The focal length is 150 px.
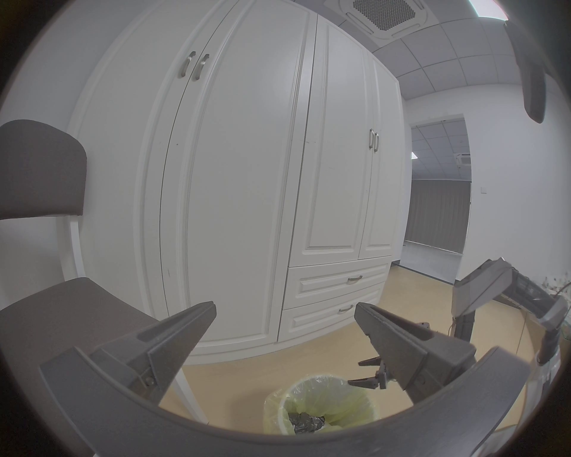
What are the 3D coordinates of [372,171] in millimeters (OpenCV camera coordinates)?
(428, -284, 667)

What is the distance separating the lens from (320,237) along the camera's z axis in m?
0.581

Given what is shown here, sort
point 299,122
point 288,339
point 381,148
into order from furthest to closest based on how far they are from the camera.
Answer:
point 381,148 → point 288,339 → point 299,122

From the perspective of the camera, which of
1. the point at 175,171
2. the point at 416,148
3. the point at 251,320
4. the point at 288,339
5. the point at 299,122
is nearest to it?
the point at 175,171

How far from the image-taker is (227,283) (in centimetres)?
44.6

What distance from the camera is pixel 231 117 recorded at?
14.43 inches

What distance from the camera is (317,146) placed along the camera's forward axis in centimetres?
50.6

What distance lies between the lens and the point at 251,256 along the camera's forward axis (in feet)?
1.538

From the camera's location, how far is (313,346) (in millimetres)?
655

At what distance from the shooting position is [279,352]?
0.603 meters

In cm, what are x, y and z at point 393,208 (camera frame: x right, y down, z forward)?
(66.0, -12.4, 81.5)

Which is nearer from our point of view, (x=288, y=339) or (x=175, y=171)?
(x=175, y=171)

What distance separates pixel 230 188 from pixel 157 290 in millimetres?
368

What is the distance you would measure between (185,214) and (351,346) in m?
0.942

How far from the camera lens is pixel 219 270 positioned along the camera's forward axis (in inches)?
16.88

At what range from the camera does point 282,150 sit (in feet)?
1.489

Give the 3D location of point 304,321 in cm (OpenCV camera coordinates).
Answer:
(8.6, 41.3, 62.9)

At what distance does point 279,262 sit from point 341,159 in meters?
0.467

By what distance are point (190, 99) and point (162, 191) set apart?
265 millimetres

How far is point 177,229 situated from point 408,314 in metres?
1.509

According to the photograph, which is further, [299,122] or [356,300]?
[356,300]

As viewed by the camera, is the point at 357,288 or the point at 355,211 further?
the point at 357,288

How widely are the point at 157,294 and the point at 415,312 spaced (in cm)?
160.0
